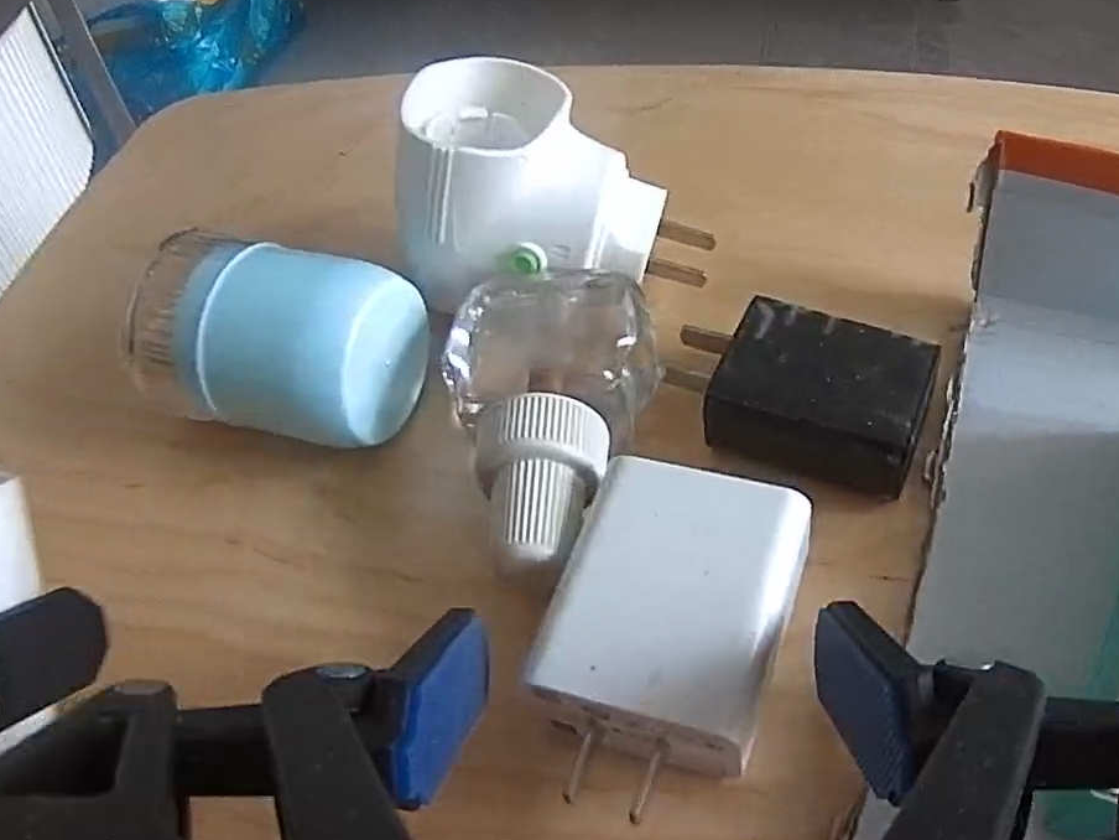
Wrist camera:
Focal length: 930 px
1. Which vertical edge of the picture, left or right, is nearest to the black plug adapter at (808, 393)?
right
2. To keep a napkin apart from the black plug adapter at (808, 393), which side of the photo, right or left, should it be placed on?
left
